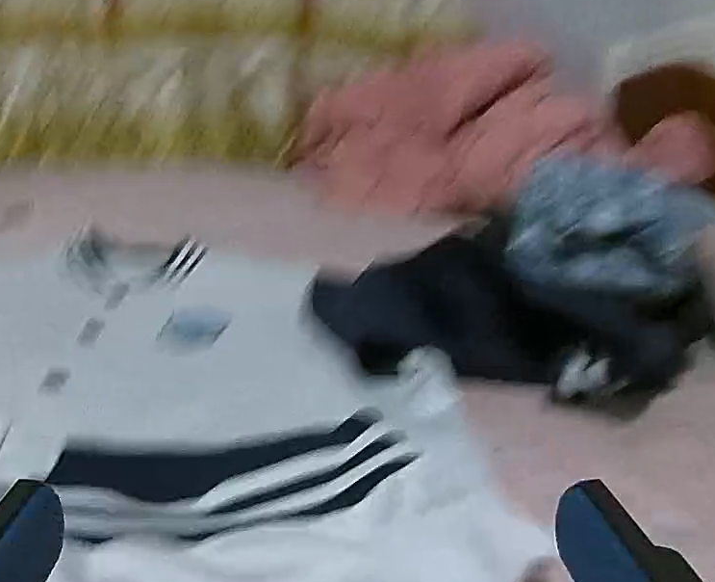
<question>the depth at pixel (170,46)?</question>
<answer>139.6 cm</answer>
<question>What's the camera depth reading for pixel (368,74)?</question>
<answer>137.4 cm</answer>
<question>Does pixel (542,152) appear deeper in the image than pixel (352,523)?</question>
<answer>Yep</answer>
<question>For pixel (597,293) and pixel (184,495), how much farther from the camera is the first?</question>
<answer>22.9 cm</answer>
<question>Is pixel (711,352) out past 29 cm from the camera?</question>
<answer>Yep</answer>
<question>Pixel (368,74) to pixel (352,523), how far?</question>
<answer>126.9 cm</answer>
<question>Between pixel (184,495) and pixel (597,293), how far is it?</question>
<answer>40.9 cm</answer>
